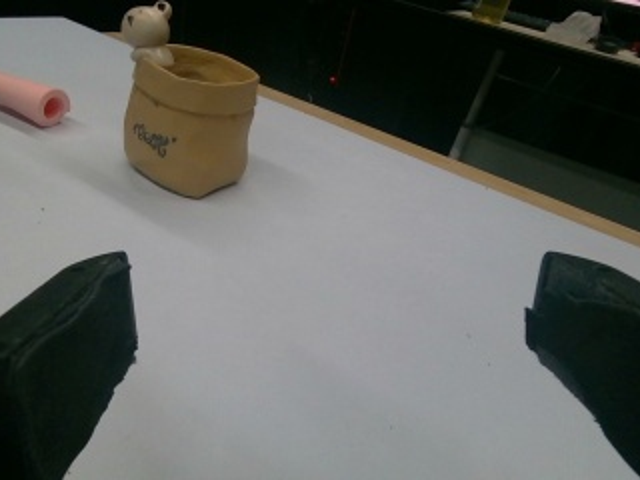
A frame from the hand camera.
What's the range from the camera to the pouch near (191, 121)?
0.253 m
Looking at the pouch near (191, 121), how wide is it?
0.077 m
